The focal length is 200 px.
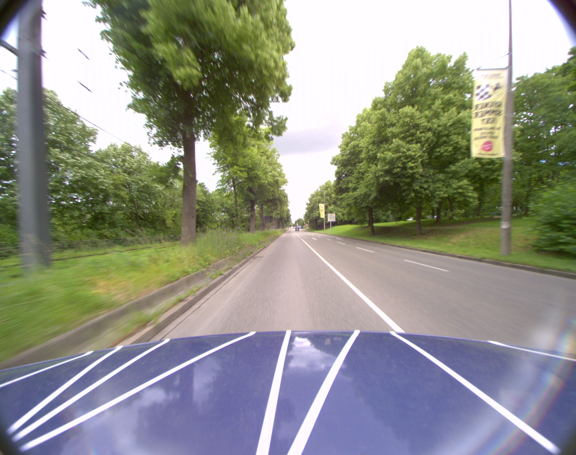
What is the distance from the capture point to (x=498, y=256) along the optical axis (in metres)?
9.22

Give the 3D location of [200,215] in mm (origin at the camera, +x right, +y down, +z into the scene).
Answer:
(-18449, -2993, 42045)

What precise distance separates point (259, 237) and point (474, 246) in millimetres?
16100

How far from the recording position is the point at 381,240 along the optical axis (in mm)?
18962

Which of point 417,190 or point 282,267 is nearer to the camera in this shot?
point 282,267

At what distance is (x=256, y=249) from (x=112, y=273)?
9.26 metres

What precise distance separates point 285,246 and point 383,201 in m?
15.0

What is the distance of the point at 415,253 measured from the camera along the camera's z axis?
464 inches

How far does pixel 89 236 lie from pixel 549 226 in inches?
1273

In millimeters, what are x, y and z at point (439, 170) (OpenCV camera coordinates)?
(12072, -4758, 16188)

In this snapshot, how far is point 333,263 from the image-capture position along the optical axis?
902 cm

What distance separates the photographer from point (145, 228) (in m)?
27.8

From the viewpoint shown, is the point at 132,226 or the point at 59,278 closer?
the point at 59,278

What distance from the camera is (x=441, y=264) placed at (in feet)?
27.8

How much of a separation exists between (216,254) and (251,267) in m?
1.63

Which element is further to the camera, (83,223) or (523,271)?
(83,223)

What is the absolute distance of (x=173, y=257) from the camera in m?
7.35

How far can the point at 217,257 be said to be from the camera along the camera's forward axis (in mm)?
7444

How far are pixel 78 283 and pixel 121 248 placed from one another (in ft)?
62.0

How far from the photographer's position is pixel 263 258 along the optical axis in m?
11.2

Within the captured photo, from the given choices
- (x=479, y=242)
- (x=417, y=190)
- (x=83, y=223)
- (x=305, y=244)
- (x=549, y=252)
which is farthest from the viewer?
(x=83, y=223)

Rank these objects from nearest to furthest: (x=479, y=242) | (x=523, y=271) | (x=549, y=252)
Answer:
(x=523, y=271) < (x=549, y=252) < (x=479, y=242)

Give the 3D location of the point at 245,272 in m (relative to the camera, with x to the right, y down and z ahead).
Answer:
(-1.69, 1.65, 7.77)
